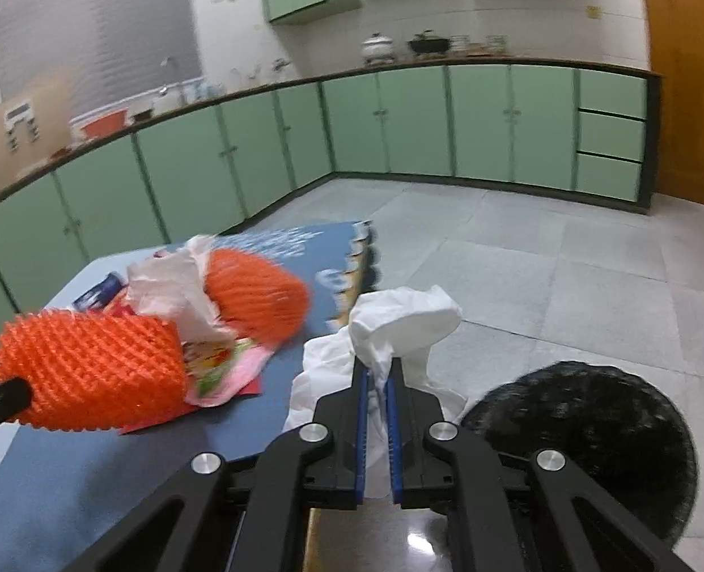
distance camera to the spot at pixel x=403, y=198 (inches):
78
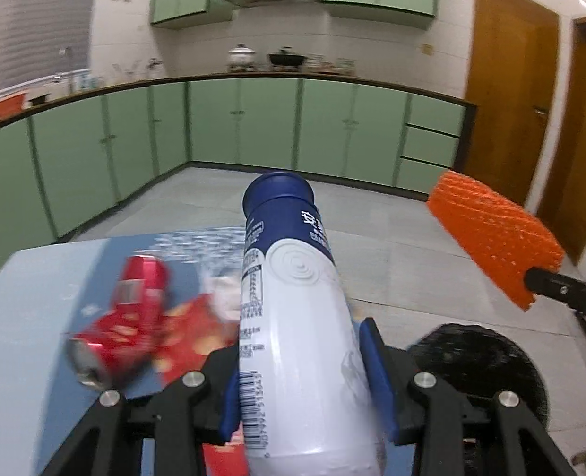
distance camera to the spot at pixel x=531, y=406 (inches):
14
